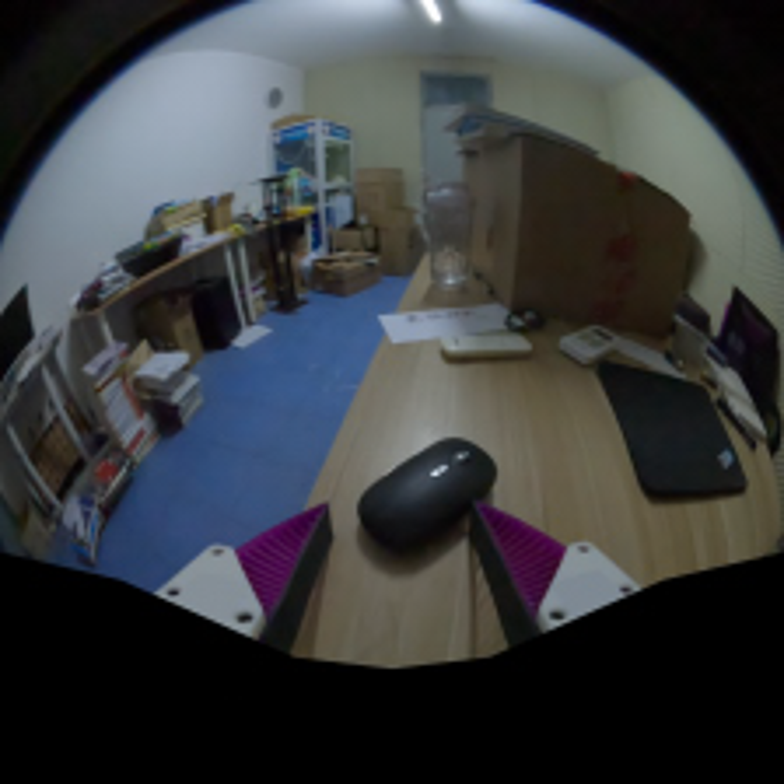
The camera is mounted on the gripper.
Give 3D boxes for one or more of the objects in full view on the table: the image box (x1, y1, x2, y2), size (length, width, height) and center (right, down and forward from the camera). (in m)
- black computer mouse: [357, 438, 497, 553], [0.091, 0.049, 0.033], [0.024, 0.070, 0.191] m

